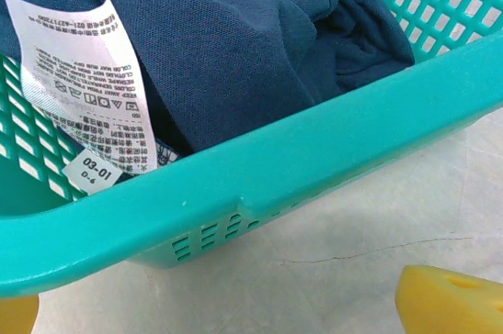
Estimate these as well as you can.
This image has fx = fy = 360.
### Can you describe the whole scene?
A green plastic basket with slotted sides sits on a pale, marbled surface that has a thin crack-like line. Inside it is dark blue fabric with a white care label attached. Yellow gripper tips show at the lower left and lower right edges of the photo.

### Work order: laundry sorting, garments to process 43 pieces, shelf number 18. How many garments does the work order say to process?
The work order says to process 43 pieces.

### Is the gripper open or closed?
It looks open.

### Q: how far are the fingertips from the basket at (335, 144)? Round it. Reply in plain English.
The separation between the fingertips and the basket at (335, 144) measures 2 inches.

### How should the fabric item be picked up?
Grip a fold of the cloth rather than its label, and lift it slowly so it doesn't snag.

